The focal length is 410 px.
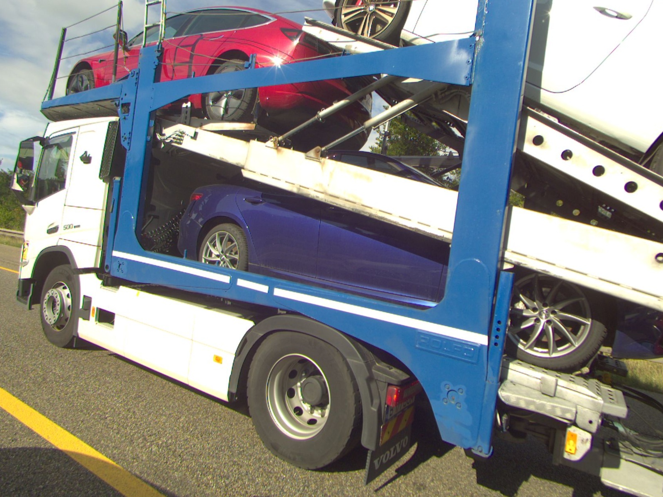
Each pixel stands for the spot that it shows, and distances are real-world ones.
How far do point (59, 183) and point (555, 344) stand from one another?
606 centimetres

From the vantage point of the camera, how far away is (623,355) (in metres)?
2.22

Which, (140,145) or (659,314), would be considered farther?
(140,145)

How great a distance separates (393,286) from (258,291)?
1.09 meters

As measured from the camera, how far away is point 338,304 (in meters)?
2.75

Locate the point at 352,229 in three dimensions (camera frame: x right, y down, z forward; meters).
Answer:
(0.17, -0.14, 3.13)

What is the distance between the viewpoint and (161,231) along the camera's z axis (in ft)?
16.4

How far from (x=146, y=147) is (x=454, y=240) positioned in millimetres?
3219

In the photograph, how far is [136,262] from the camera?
4324 millimetres

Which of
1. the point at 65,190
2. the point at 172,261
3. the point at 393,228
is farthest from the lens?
the point at 65,190

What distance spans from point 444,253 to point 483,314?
24.0 inches

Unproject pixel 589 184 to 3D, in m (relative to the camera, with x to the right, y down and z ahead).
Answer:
(2.12, -0.50, 3.32)

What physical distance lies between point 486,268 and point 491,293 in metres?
0.14

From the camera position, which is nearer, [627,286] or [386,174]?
[627,286]

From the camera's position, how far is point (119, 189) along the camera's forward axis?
4564mm

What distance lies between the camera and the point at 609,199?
10.6 feet

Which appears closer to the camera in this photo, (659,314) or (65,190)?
(659,314)

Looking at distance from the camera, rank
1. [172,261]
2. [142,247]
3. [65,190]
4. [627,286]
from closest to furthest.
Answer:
[627,286] → [142,247] → [172,261] → [65,190]

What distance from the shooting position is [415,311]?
111 inches

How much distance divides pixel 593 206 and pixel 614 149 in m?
2.09

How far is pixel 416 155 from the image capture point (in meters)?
2.71

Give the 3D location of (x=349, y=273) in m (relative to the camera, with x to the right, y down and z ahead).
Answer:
(0.14, 0.18, 3.07)

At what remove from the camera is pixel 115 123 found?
183 inches
